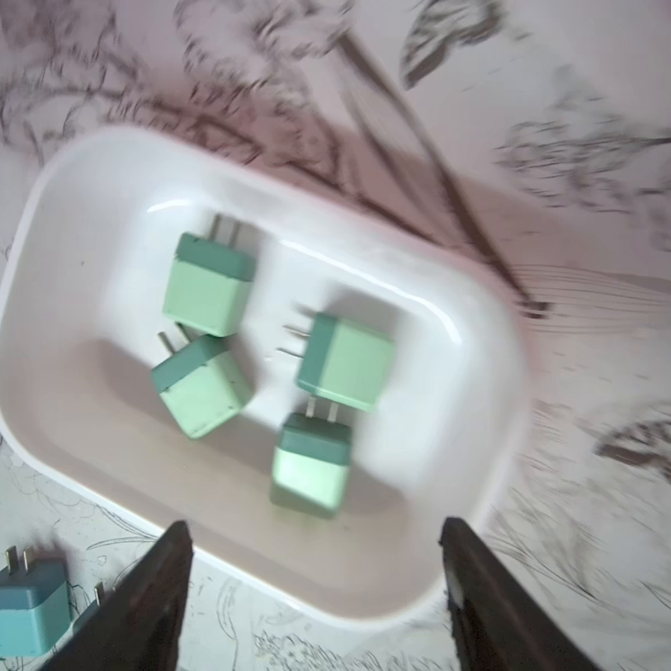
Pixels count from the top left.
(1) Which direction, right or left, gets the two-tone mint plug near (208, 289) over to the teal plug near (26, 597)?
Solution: left
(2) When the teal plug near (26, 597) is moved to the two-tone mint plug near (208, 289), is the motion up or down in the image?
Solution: up
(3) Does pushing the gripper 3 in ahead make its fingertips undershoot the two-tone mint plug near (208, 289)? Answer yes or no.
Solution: Yes
